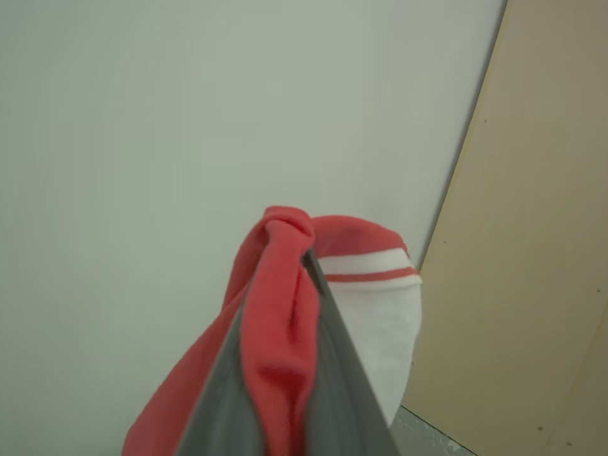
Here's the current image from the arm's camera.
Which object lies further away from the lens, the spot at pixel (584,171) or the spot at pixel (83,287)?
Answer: The spot at pixel (584,171).
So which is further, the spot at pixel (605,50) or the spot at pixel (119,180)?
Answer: The spot at pixel (605,50).
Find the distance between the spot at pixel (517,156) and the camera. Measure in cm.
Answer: About 91 cm.
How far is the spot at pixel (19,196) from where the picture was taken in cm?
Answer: About 34 cm.
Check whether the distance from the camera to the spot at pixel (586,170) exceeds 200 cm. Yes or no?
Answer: No.
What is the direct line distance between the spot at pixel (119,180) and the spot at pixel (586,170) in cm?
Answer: About 106 cm.
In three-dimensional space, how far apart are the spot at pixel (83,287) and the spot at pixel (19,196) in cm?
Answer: About 14 cm.
